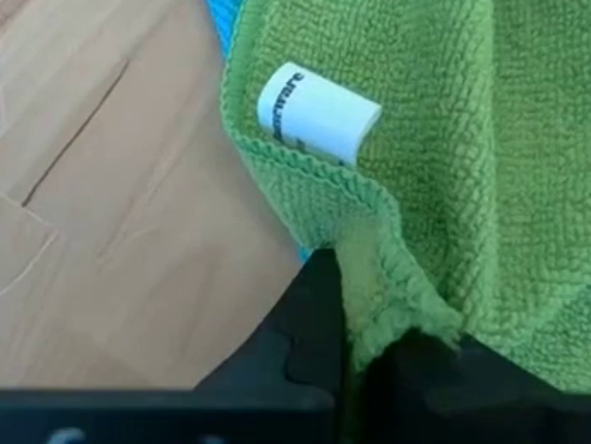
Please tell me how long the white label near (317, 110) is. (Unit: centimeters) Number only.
2.2
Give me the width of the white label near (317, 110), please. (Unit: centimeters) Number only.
1.5
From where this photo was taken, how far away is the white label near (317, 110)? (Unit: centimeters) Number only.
11.0
